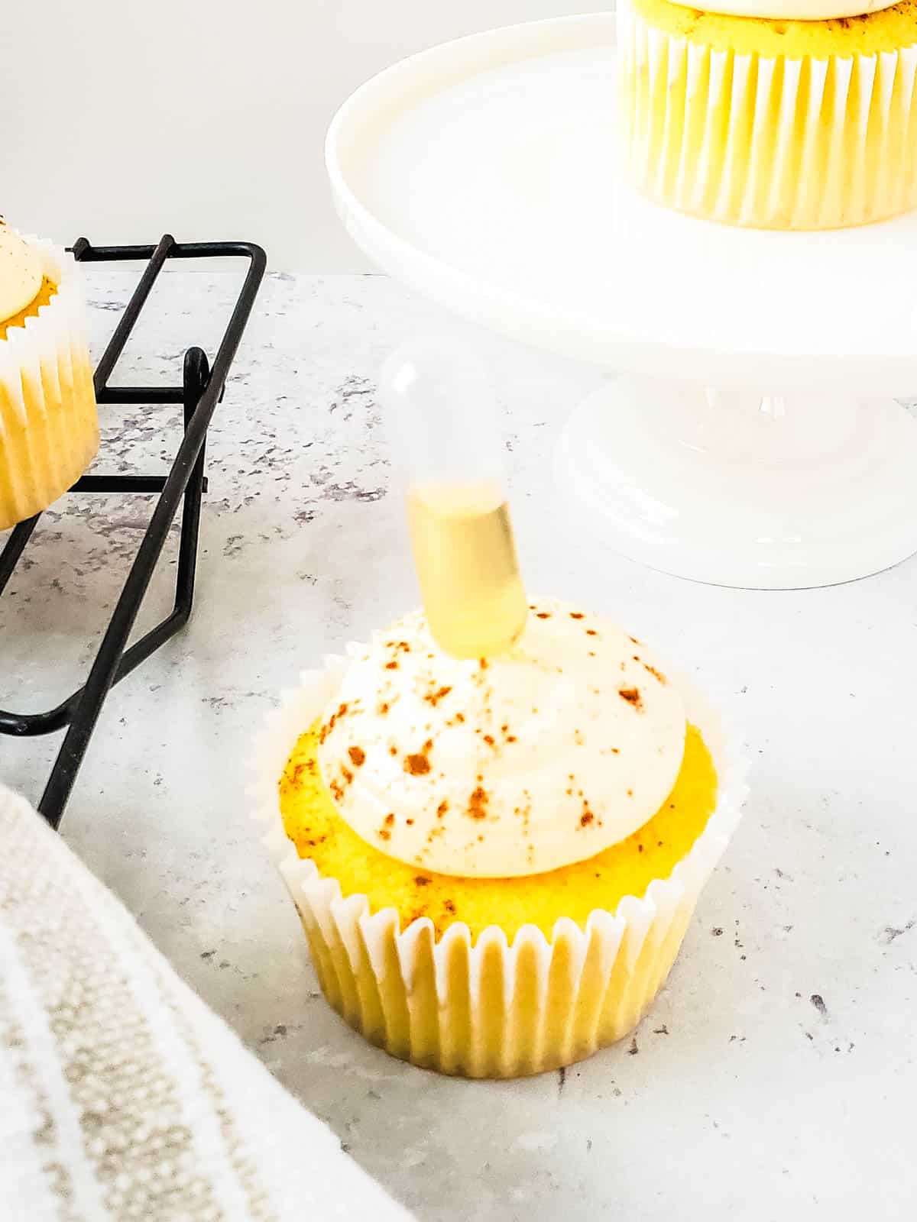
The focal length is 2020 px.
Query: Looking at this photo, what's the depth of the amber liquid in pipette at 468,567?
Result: That's 26.9 cm.
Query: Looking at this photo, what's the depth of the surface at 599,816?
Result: That's 28.3 cm.
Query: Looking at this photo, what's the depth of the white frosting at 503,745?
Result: That's 28.3 cm.
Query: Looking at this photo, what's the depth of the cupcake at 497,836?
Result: That's 28.0 cm.
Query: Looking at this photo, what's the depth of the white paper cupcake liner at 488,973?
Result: That's 28.8 cm.
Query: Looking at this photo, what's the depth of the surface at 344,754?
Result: That's 29.2 cm.
